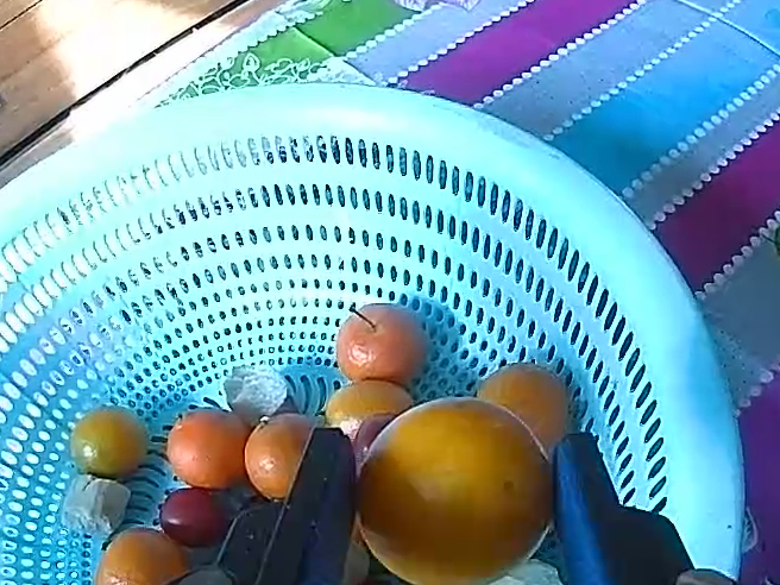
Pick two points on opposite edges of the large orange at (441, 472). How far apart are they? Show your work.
Real span ≈ 3.1 cm
Endpoints: (410, 410), (494, 577)
Span in pixels = √((494 − 410)² + (577 − 410)²) = 187 px
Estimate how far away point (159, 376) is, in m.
0.353
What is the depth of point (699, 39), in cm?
47.9
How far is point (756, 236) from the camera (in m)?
0.376
